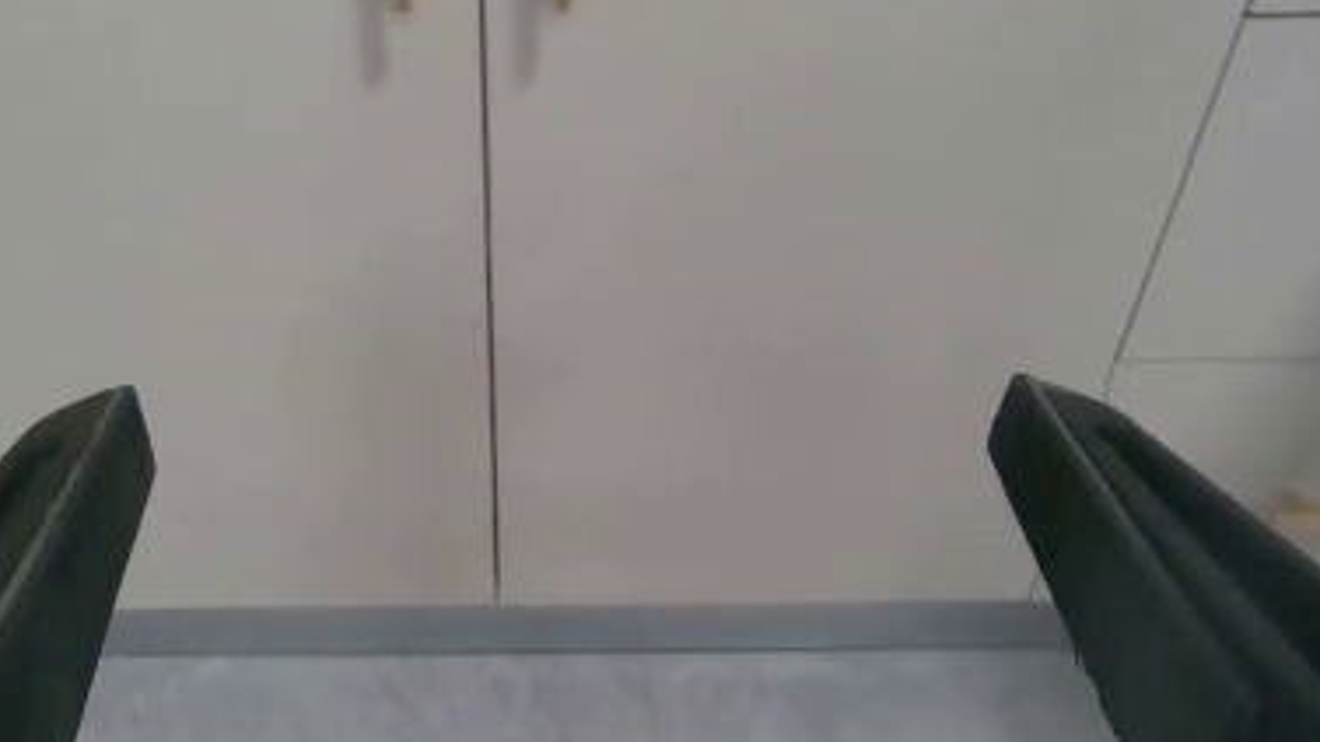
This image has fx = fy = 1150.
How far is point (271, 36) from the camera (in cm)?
62.1
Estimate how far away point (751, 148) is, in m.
0.661
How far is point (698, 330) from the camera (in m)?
0.742
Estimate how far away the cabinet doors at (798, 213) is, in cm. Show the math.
True size ≈ 40.3 cm
Opposite edges: (495, 213), (1164, 213)
Apparent size = 1164 − 495 = 669 px
Depth = focal length × true size ÷ apparent size = 1150 × 40.3 ÷ 669 = 69.3 cm
